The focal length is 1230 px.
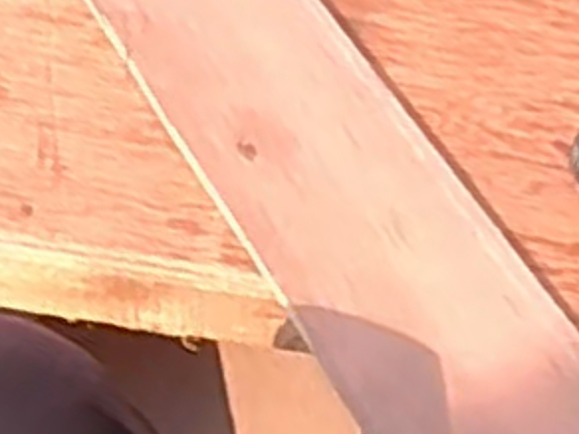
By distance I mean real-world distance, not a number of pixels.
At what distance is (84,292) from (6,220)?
0.168ft

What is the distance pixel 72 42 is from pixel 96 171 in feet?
0.27

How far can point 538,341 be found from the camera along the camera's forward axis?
519mm

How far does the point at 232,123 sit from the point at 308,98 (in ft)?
0.13

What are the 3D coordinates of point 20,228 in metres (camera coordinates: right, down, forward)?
(-0.121, 0.005, 0.562)

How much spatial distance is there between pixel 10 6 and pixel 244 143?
0.15 metres

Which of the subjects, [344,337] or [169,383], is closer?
[344,337]

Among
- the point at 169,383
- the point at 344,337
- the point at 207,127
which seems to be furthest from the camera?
the point at 169,383

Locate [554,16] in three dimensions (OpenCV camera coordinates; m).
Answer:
(0.141, -0.107, 0.649)

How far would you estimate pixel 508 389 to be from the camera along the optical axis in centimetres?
50.7

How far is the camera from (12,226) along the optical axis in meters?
0.56

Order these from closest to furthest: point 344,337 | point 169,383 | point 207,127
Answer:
point 344,337
point 207,127
point 169,383

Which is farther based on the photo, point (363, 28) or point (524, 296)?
point (363, 28)

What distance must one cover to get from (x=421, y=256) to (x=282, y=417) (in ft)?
0.86

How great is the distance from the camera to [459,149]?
1.945 ft

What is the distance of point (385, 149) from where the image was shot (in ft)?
1.88

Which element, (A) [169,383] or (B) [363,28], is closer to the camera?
(B) [363,28]

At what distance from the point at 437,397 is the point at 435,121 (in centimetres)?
15.6

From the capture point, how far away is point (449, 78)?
0.62 meters

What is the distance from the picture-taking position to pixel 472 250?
0.54 metres

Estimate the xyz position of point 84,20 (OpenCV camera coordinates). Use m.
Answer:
(-0.105, -0.101, 0.633)

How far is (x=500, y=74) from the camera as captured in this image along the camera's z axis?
2.050 ft

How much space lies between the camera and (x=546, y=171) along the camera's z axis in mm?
588
